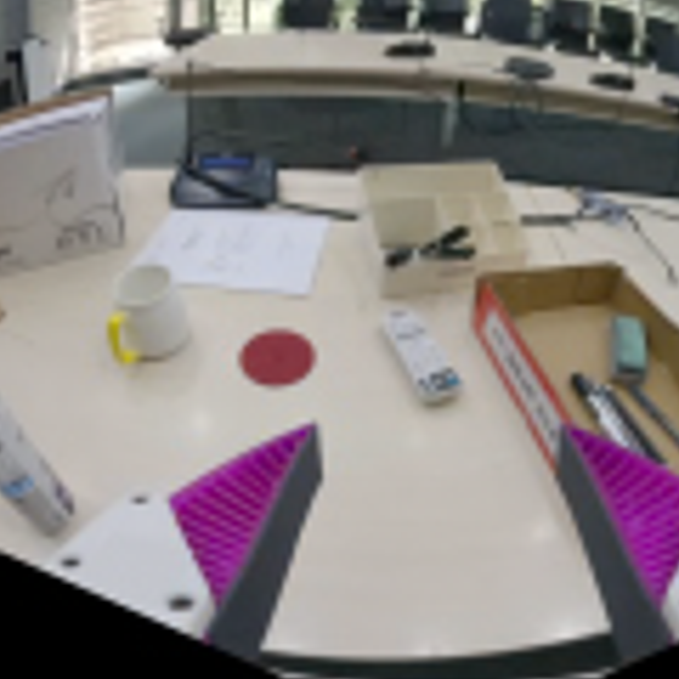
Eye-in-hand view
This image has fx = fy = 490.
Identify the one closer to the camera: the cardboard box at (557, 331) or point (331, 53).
The cardboard box at (557, 331)
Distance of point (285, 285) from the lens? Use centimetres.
69.1 centimetres
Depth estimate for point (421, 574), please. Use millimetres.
399 millimetres
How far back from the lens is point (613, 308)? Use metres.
0.638 metres
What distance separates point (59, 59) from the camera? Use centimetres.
388.2 centimetres
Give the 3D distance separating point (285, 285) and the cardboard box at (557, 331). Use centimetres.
37.8 centimetres
